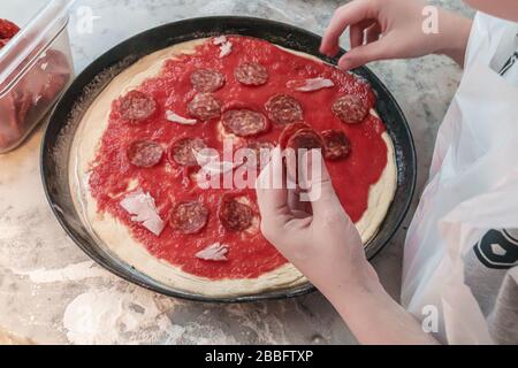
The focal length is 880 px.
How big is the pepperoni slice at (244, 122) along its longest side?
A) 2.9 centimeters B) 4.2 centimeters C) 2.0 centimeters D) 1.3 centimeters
B)
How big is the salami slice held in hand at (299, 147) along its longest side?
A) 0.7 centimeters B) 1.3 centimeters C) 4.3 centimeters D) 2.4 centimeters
C)
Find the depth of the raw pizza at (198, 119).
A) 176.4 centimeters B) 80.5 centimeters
B)
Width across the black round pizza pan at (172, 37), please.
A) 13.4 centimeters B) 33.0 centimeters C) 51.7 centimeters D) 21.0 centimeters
B)
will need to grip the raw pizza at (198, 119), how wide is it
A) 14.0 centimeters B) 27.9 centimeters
B)
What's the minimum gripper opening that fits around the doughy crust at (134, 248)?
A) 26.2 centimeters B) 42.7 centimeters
A)
